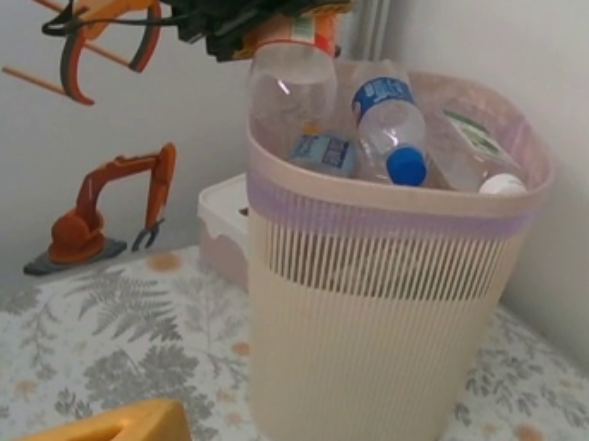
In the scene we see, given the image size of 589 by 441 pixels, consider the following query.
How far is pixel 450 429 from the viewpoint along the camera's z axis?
0.673m

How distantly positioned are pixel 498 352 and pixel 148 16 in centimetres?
56.0

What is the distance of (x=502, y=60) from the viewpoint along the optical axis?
0.820m

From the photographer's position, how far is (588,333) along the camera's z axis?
2.606 ft

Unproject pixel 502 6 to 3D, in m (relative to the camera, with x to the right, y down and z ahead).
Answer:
(0.257, -0.267, 0.802)

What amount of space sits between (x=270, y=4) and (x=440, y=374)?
1.128ft

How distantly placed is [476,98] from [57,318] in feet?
1.627

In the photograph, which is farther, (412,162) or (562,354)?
(562,354)

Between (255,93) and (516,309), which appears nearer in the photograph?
(255,93)

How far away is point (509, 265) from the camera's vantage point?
1.740ft

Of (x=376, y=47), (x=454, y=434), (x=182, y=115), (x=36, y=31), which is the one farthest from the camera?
(x=376, y=47)

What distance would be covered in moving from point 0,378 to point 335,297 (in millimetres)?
359

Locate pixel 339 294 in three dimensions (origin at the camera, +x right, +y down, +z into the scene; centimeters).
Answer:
(3.5, 5.6, 52.4)

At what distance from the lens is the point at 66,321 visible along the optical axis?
76.3cm

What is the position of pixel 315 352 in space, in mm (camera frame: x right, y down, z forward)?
(18, 108, 565)

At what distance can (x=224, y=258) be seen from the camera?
83.1 centimetres

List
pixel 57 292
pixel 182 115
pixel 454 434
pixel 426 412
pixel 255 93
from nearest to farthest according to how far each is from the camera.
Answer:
pixel 255 93 < pixel 426 412 < pixel 454 434 < pixel 57 292 < pixel 182 115

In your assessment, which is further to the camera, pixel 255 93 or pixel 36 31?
pixel 36 31

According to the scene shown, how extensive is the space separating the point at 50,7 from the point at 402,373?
515mm

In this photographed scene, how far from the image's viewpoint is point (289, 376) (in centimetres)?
59.4

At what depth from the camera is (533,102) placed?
793 mm

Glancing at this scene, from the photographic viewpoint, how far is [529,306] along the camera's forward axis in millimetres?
867

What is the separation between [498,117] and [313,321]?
0.890 ft
